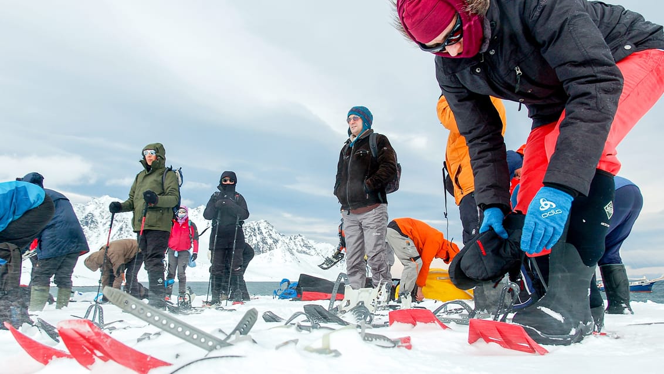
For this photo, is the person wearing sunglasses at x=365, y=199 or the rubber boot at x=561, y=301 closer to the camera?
It looks like the rubber boot is nearer.
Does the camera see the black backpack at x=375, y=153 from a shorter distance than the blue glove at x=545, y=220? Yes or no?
no
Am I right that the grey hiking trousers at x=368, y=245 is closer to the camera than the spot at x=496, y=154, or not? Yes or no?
no
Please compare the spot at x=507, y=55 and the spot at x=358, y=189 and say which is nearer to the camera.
The spot at x=507, y=55 is closest.
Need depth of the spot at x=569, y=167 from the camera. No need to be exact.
The spot at x=569, y=167 sits about 1.8 m away.
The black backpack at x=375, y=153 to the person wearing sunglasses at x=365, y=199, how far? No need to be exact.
I get 0.5 m.
